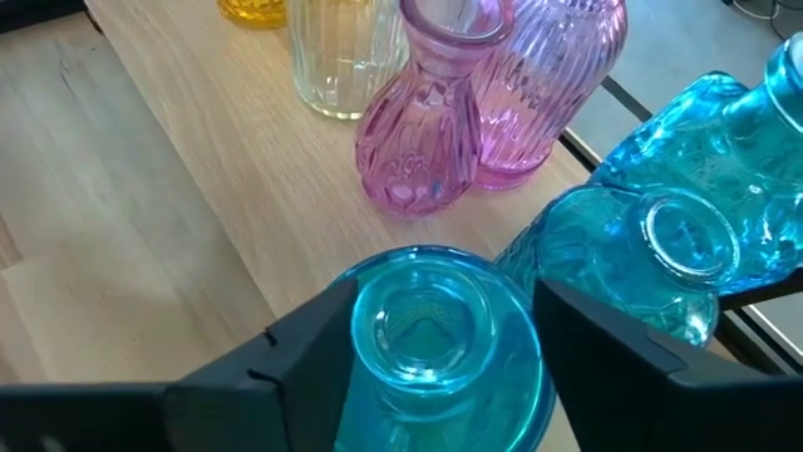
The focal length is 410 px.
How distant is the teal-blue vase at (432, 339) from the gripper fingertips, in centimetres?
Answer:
Close to 1.2 centimeters.
